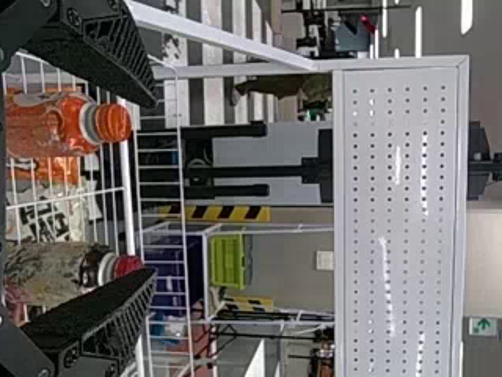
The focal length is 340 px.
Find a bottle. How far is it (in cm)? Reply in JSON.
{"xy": [60, 126], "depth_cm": 31.1}
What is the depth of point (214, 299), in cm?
201.0
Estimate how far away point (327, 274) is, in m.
2.212
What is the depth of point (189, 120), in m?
2.776
